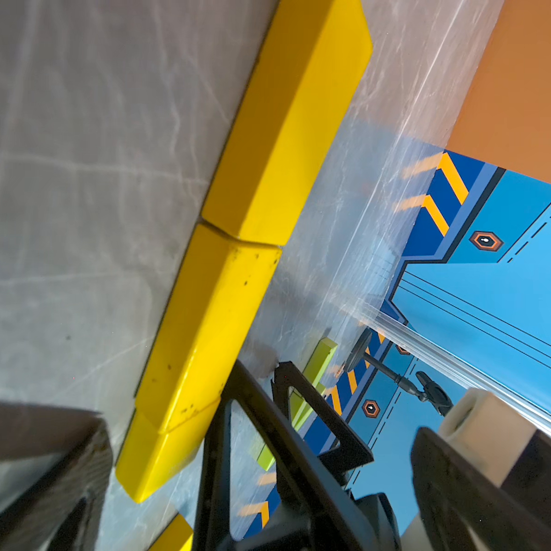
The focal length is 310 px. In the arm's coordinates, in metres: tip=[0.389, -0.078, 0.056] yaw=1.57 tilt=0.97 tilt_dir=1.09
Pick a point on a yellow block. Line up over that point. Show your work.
Yellow block: pixel (315, 54)
Spot straight below the gripper: (177, 366)
Gap right in the picture ~ 0.051 m
Gap up in the picture ~ 0.083 m
Picture right, in the arm's axes = (cos(yaw), sin(yaw)) = (cos(1.57), sin(1.57)) = (0.001, 1.000)
Picture up, in the arm's axes = (-sin(yaw), cos(yaw)) = (-1.000, 0.001)
Move = gap right * picture right + gap up * picture up = 0.051 * (0.001, 1.000) + 0.083 * (-1.000, 0.001) = (-0.083, 0.051) m
New position = tip + move = (0.389, -0.078) + (-0.083, 0.051) = (0.306, -0.027) m
Length of the move = sqrt((-0.083)**2 + 0.051**2) = 0.097 m
Lined up before the move (within 0.02 m)? 0.097 >= 0.02, so no
